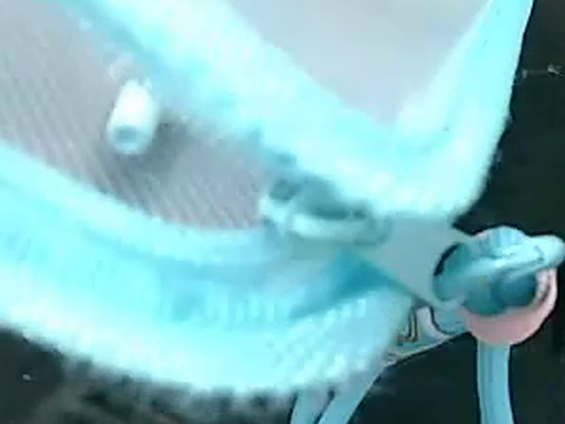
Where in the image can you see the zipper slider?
(318, 215)

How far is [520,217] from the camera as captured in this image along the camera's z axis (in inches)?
9.01

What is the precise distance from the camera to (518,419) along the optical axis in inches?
7.97

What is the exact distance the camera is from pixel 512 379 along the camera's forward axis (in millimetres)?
203

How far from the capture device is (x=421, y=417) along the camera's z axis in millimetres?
204

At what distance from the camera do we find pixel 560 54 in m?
0.26

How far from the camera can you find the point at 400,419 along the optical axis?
20.3 centimetres

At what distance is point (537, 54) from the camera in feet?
0.83
